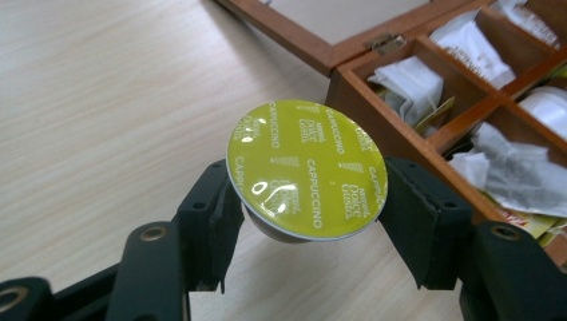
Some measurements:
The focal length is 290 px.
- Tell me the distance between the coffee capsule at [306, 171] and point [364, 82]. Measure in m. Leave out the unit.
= 0.108
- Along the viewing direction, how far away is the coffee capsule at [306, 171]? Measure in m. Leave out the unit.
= 0.086
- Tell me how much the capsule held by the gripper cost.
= Can't tell from the photo.
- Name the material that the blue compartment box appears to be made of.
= The box is brown, and looks wooden.
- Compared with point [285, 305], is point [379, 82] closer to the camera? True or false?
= false
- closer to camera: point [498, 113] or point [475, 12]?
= point [498, 113]
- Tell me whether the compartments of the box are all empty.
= No, there are packets and wrapped items in them.
